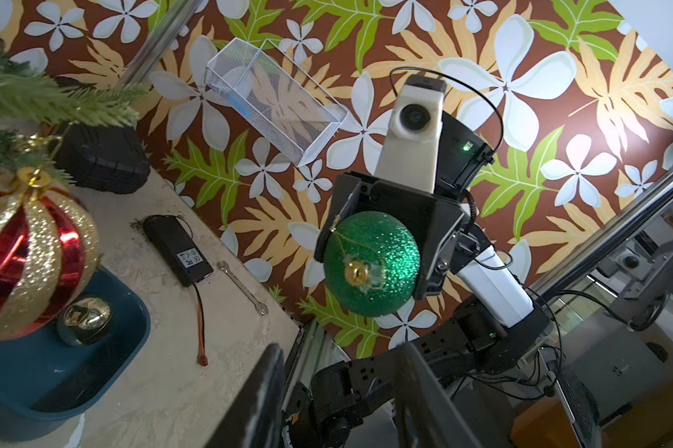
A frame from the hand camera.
Depth of the blue tray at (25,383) from the viewer? Tell me briefly.
=> 34.0 cm.
Find: distance between gripper tips and the green glitter ball. Tell me briefly.
=> The fingertips are 7.5 cm from the green glitter ball.
How do I reposition the tool tip sideways and up or down so it's aimed at the blue tray? Tell me briefly.
=> About 33.4 cm to the left and 24.6 cm down.
